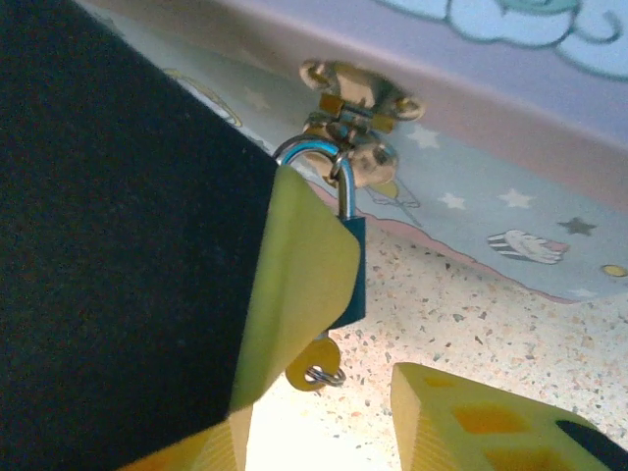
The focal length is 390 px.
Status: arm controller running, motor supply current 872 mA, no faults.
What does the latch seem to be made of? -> The latch seems to be made of shiny metal.
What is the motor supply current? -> The motor supply current is 872 mA.
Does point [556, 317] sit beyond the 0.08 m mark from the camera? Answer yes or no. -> Yes
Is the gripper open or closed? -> The gripper is open.
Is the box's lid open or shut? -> Shut
